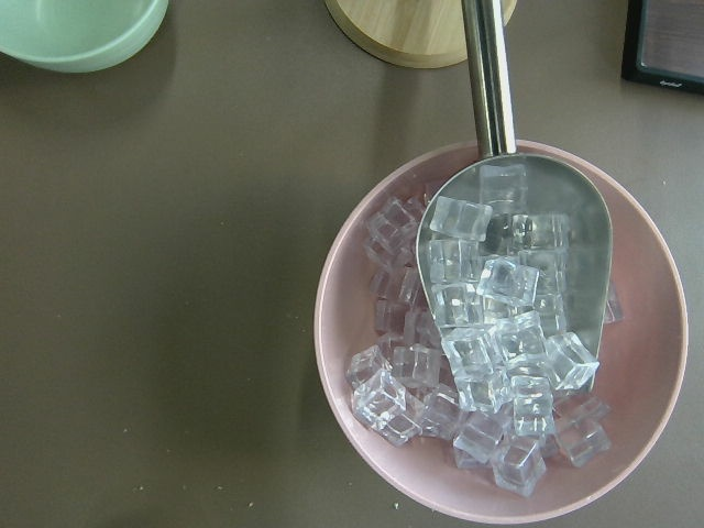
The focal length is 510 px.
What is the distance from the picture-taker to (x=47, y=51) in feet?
1.117

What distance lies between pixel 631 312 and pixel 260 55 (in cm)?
30.3

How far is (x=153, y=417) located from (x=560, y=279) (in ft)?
0.898

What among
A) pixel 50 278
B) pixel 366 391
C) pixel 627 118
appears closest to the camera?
pixel 366 391

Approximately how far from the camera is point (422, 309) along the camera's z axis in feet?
1.028

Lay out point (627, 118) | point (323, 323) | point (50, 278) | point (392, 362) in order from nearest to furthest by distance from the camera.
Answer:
1. point (323, 323)
2. point (392, 362)
3. point (50, 278)
4. point (627, 118)

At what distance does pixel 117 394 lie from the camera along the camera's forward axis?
1.123ft

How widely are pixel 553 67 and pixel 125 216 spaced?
0.331 metres

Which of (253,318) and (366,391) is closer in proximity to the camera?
(366,391)

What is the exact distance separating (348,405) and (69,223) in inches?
9.03

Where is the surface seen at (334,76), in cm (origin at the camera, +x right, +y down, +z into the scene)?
(-1.3, -13.6, 37.1)

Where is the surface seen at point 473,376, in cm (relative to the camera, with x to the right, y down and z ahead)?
(6.5, 6.2, 27.4)

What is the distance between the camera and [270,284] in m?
0.355

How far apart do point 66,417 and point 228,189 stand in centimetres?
18.7

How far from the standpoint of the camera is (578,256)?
27.7 cm

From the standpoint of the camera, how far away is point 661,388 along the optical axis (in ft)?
0.909

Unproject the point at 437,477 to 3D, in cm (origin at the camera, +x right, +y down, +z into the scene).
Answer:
(4.7, 12.2, 28.7)

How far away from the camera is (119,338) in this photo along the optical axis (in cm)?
34.5

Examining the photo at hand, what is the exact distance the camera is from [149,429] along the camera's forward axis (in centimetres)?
34.2

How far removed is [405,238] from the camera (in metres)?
0.301

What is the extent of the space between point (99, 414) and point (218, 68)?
0.253 metres

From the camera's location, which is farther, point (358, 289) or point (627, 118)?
point (627, 118)

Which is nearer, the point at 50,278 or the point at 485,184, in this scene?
the point at 485,184
